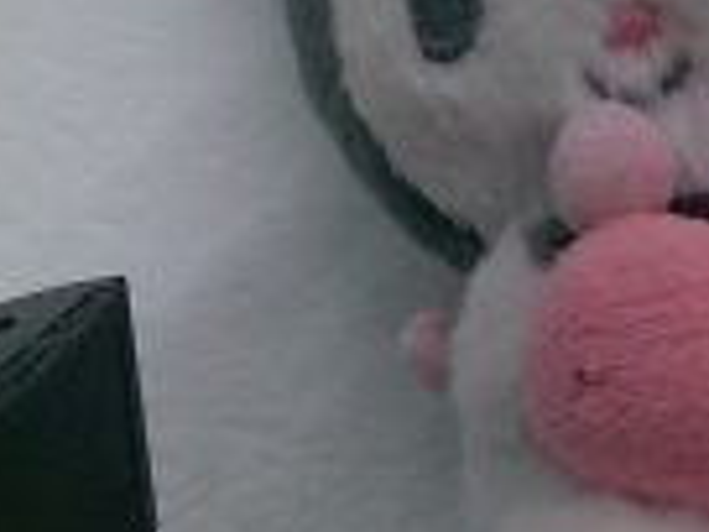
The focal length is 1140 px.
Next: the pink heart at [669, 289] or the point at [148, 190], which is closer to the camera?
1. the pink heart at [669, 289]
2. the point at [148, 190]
1
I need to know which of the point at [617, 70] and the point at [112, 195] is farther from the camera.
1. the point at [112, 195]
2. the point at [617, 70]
1
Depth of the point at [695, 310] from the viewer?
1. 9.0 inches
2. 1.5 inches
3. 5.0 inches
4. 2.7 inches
4
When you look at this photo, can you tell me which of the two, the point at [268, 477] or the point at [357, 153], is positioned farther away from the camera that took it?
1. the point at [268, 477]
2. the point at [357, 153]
1
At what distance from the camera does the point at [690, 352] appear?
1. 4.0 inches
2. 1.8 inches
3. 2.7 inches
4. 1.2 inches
3
